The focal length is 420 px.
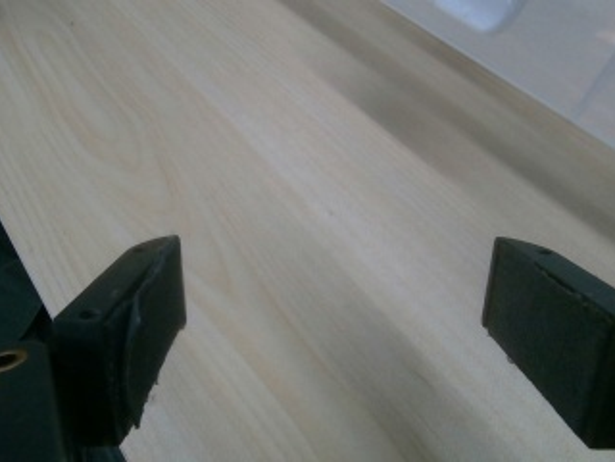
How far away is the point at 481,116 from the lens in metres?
0.18

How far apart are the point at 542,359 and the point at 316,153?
0.13 m

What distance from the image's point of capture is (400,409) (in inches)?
5.55

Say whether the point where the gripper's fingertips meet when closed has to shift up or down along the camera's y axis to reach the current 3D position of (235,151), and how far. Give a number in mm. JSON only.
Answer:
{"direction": "up", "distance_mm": 45}

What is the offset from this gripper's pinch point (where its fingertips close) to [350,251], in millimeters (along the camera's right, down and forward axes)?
(12, -1, 53)

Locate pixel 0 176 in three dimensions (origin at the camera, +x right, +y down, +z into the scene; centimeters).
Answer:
(-15.0, -2.7, 19.8)

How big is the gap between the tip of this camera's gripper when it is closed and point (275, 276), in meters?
0.06

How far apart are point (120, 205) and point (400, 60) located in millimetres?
148

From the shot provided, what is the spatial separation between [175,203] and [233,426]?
9.4 cm

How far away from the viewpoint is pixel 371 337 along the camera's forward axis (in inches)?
5.94

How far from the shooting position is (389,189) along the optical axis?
0.573 ft

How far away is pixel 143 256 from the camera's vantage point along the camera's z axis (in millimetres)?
86

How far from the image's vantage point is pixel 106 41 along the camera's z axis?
0.23m

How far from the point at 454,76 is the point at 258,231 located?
0.383 feet

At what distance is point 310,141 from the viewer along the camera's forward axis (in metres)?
0.19

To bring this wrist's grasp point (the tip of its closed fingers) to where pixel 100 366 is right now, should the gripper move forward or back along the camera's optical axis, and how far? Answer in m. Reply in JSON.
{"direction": "back", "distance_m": 0.049}

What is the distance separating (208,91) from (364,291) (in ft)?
0.41

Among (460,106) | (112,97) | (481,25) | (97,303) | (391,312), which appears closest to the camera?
(97,303)

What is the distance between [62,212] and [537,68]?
22.7 centimetres

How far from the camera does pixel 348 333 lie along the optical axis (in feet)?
0.50

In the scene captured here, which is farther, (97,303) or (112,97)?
(112,97)

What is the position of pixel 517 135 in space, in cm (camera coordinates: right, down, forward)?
(8.9, -4.0, 18.0)

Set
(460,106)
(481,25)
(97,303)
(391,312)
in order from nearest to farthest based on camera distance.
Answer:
(97,303)
(481,25)
(391,312)
(460,106)

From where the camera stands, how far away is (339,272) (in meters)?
0.16

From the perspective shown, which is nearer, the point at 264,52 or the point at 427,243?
the point at 427,243

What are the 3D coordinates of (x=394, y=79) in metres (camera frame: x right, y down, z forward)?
(0.041, -0.071, 0.198)

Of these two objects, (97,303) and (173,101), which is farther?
(173,101)
